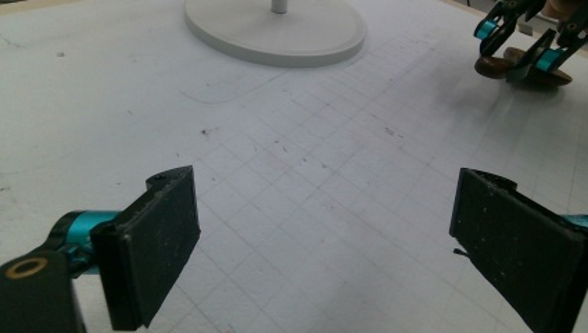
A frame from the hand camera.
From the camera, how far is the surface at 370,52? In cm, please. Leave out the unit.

33.7

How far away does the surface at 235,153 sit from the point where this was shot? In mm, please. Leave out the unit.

207

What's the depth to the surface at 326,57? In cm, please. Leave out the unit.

29.6

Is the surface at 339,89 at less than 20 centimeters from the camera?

No

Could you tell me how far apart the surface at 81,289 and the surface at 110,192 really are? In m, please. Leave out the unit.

0.060

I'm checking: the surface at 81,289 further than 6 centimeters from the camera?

Yes

